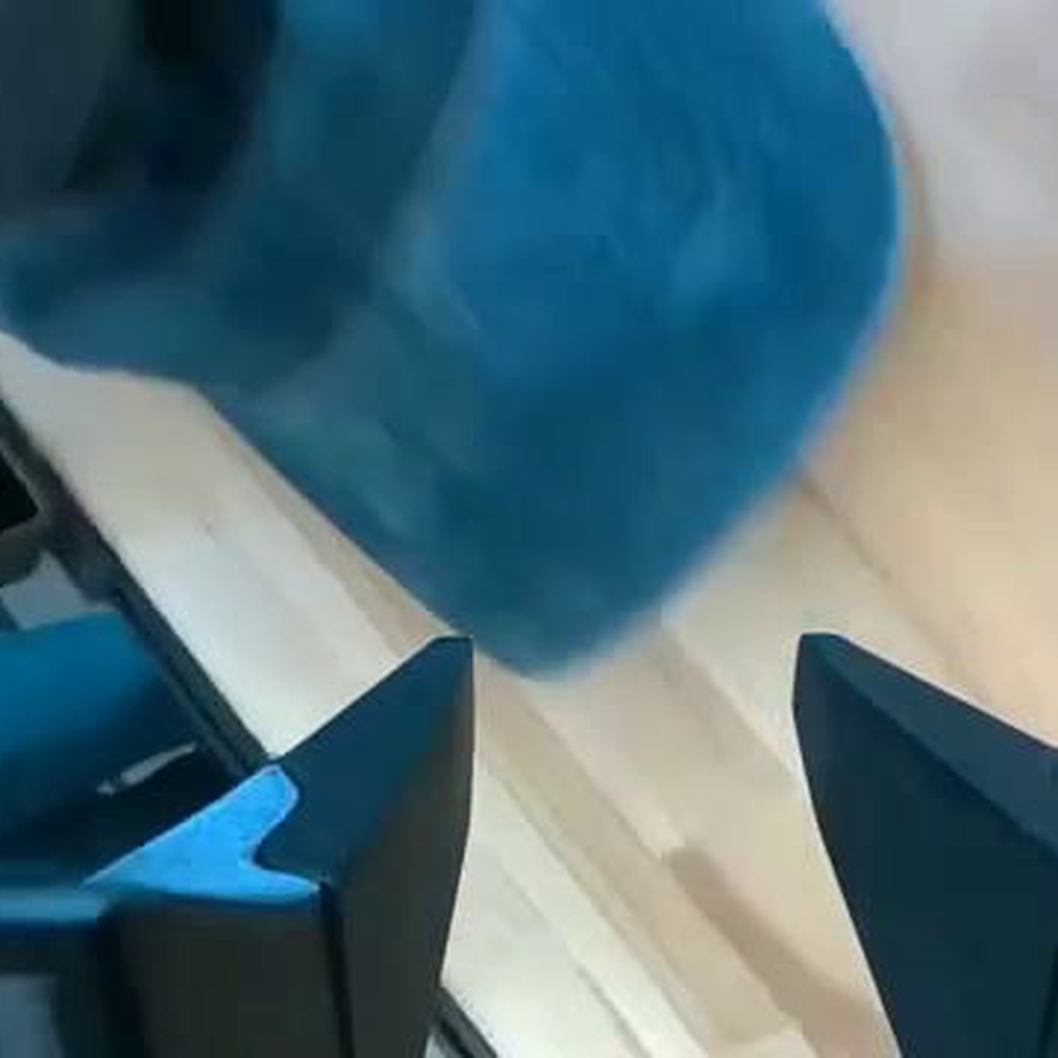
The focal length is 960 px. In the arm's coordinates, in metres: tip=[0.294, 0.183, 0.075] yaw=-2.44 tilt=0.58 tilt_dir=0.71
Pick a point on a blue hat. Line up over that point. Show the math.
Blue hat: at (506, 324)
Where the gripper would land: (850, 522)
Offset right in the image ≈ -0.061 m
Offset up in the image ≈ 0.030 m
Image right, in the arm's axes = (cos(yaw), sin(yaw)) = (cos(-2.44), sin(-2.44)) = (-0.764, -0.645)
Image up, in the arm's axes = (-sin(yaw), cos(yaw)) = (0.645, -0.764)
Move = offset right * image right + offset up * image up = -0.061 * (-0.764, -0.645) + 0.030 * (0.645, -0.764) = (0.066, 0.016) m
New position = tip + move = (0.294, 0.183) + (0.066, 0.016) = (0.360, 0.199) m
Distance to move = sqrt(0.066^2 + 0.016^2) = 0.068 m
Lined up before moving (within 0.02 m)? 0.068 >= 0.02, so no
